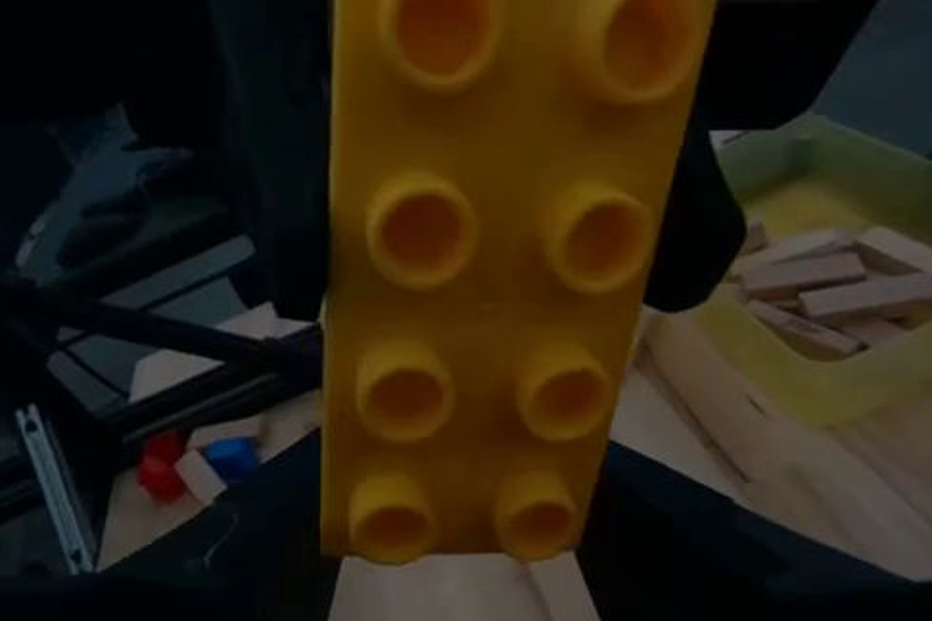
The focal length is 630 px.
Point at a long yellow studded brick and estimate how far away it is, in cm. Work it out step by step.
Pixel: (512, 280)
Edges: (329, 272), (646, 280)
Size in the image = √((646 - 329)² + (280 - 272)²) = 317 px
Actual size ≈ 3.3 cm
Distance = focal length × actual size / size in the image = 630 × 3.3 / 317 = 6.6 cm
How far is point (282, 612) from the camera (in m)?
0.067
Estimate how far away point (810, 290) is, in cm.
44.0
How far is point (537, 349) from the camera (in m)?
0.069
